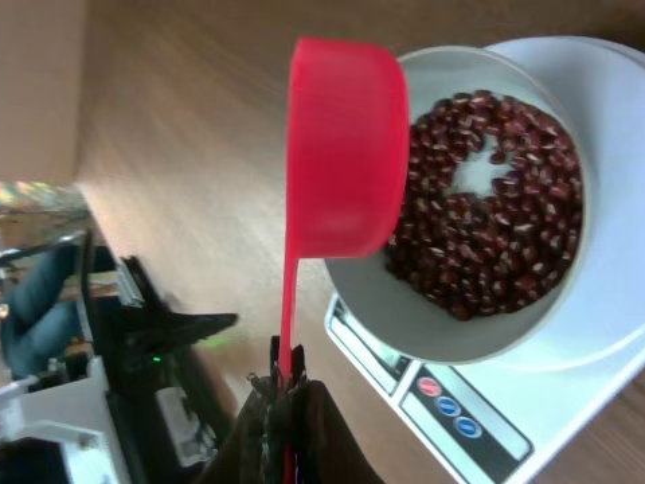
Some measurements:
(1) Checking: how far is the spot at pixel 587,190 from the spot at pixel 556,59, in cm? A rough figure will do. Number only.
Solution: 6
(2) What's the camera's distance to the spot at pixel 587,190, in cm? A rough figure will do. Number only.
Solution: 15
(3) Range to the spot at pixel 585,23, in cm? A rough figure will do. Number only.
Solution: 20
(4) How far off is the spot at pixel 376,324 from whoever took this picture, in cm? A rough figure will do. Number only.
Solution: 21
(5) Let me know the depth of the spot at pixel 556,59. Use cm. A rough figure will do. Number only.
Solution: 18
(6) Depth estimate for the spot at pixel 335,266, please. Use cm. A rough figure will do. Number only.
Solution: 22
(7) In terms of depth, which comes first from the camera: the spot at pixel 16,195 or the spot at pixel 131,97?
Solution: spot at pixel 131,97
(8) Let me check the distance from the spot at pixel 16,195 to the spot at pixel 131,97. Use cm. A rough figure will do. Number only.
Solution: 209
